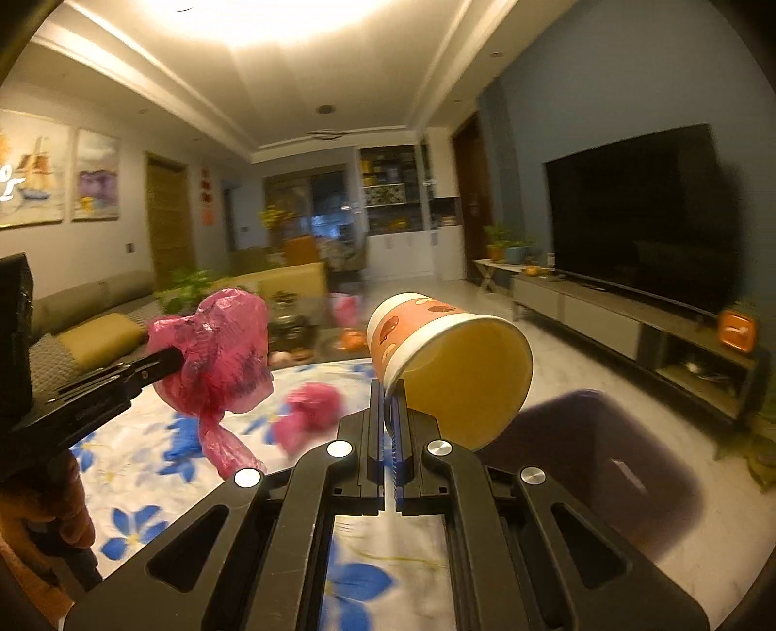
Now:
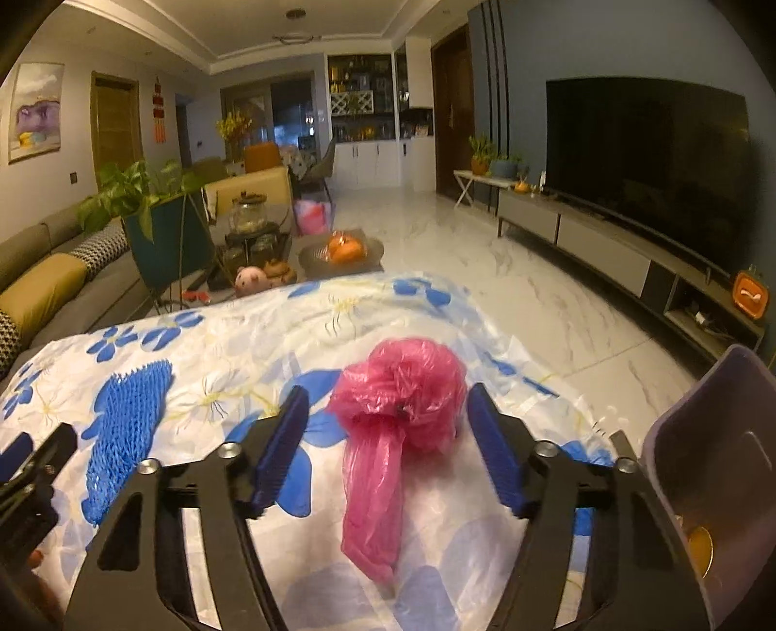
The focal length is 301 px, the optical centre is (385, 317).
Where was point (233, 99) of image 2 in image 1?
[274, 187]
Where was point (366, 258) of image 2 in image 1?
[369, 348]
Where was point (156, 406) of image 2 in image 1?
hidden
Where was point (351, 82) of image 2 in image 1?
[382, 175]
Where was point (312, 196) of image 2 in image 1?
[349, 286]
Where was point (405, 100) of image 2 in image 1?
[432, 190]
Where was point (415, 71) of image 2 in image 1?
[438, 160]
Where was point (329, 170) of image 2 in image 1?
[363, 262]
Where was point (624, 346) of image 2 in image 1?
hidden
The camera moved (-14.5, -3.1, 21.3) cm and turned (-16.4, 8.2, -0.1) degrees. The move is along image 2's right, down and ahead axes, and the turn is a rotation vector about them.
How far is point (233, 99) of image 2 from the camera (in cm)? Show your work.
In image 1: (274, 187)
Lens distortion: too large to triangulate
Estimated depth ≈ 337.4 cm
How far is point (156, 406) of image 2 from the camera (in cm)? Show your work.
In image 1: hidden, so can't triangulate
Estimated depth ≈ 18.2 cm
